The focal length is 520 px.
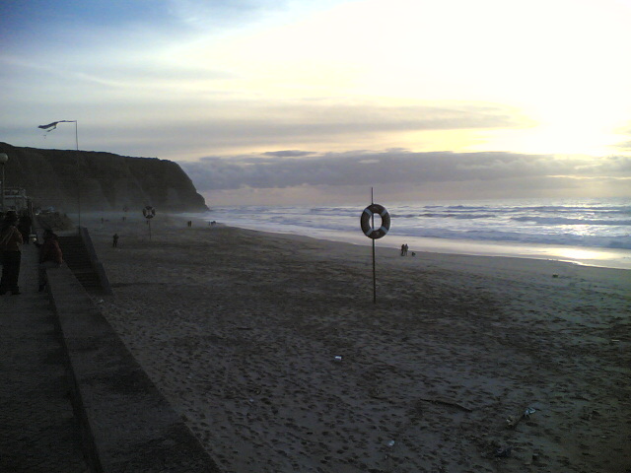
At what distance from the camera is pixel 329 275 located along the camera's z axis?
48.0 ft

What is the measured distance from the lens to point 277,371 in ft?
20.5

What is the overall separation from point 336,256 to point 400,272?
5.26 m

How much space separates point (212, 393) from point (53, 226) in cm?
2136

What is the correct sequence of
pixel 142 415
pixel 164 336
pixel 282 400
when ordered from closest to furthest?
pixel 142 415 < pixel 282 400 < pixel 164 336

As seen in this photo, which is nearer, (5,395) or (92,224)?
(5,395)

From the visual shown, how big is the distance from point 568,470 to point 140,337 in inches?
225

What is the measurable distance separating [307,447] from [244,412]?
886mm

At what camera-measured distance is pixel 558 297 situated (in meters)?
11.2

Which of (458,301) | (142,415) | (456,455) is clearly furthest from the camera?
(458,301)

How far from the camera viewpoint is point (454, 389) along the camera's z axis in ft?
19.1

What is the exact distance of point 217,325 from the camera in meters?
8.50

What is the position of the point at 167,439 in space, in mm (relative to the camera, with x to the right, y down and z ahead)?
(-870, 1187, 3051)

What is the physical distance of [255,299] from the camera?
11000 mm

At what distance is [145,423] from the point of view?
10.7 ft

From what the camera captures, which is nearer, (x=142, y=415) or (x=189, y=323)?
(x=142, y=415)

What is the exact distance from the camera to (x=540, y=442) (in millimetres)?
4598

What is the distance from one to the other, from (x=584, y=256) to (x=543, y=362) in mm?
15332

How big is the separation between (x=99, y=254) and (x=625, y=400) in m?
17.3

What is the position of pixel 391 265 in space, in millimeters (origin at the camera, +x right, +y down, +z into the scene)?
(2470, 940, 16828)

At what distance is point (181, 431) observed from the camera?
10.3 feet

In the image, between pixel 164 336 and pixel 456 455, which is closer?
pixel 456 455

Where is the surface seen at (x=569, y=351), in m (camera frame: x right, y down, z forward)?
(3.57, 1.62, 7.32)
